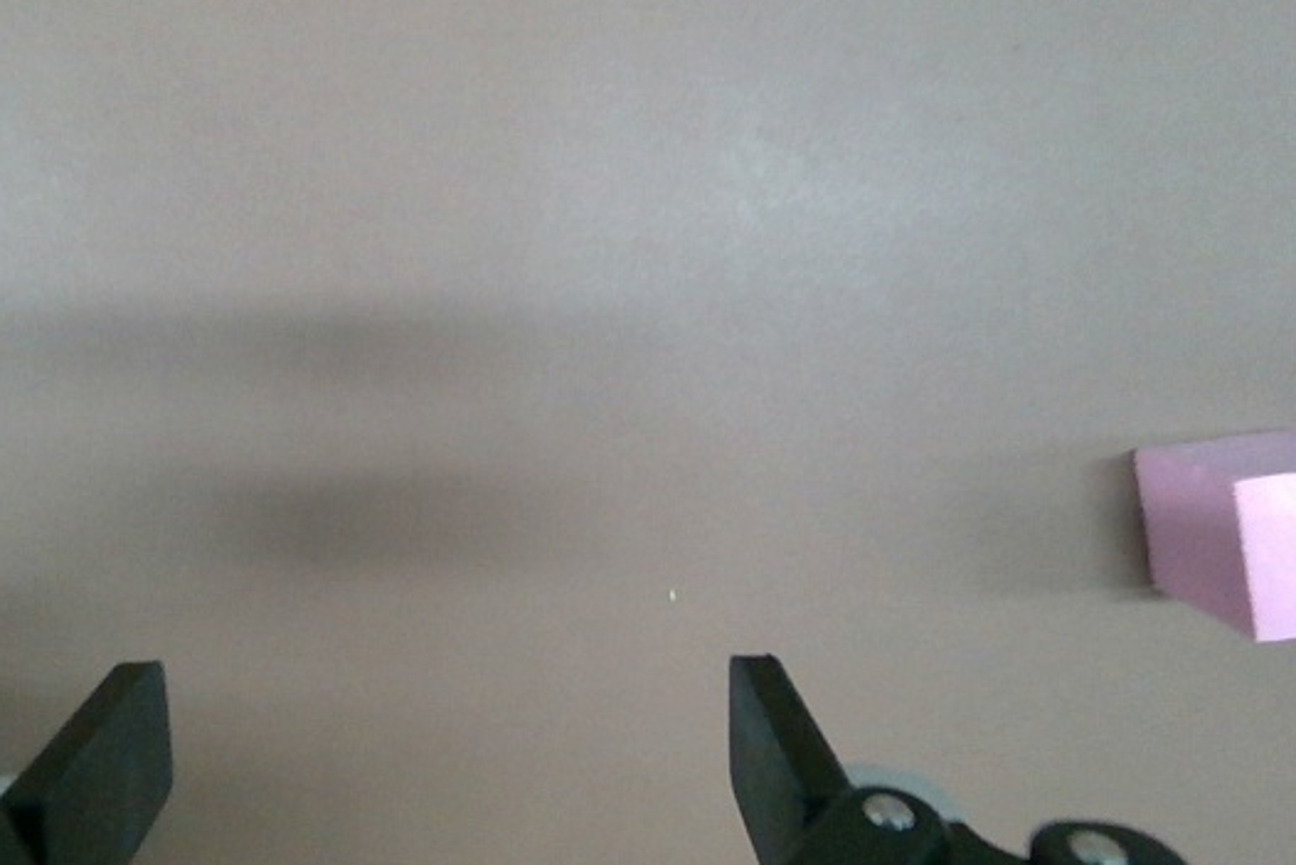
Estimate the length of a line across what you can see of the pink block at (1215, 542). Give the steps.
Physical size ≈ 6.5 cm
Edges: (1215, 442), (1215, 614)
Size in pixels = 614 − 442 = 172 px
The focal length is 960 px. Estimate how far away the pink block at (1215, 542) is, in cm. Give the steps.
Distance from the camera = focal length × physical size ÷ size in pixels = 960 × 6.5 ÷ 172 = 36.3 cm
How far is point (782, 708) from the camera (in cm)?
12.9
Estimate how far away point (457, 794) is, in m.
0.416
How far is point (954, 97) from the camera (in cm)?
38.7
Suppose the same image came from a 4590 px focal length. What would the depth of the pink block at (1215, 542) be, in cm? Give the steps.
Distance from the camera = focal length × physical size ÷ size in pixels = 4590 × 6.5 ÷ 172 = 173.5 cm
